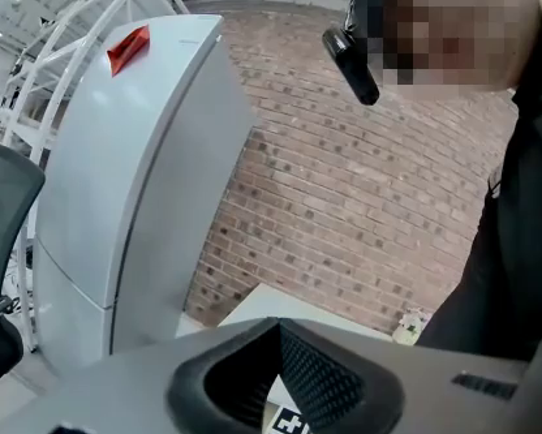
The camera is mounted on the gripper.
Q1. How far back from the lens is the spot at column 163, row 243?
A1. Its depth is about 24.7 in.

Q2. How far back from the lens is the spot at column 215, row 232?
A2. Its depth is about 40.2 in.

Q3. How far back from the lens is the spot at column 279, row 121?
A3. Its depth is about 38.6 in.

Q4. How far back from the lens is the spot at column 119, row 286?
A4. Its depth is about 18.7 in.

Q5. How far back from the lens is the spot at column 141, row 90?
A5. Its depth is about 16.3 in.

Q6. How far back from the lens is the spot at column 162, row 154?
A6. Its depth is about 18.7 in.

